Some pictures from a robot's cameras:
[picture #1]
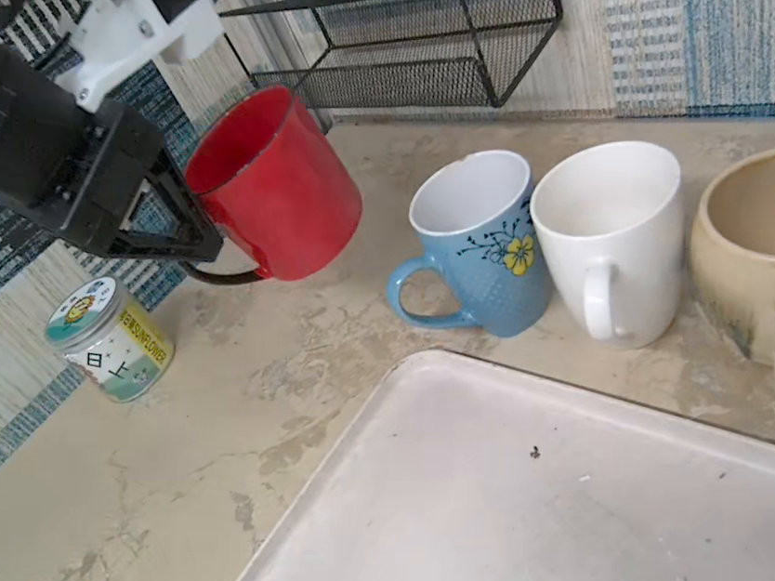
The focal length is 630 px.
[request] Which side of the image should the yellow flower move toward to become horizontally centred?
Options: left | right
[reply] left
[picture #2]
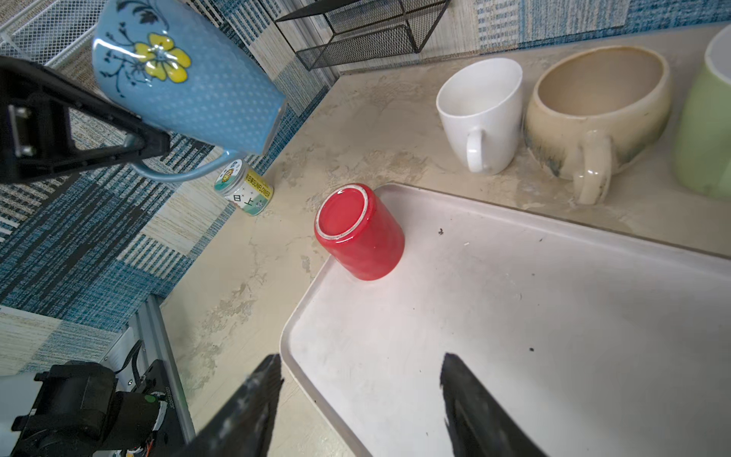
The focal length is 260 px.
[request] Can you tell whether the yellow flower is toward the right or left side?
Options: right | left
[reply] left
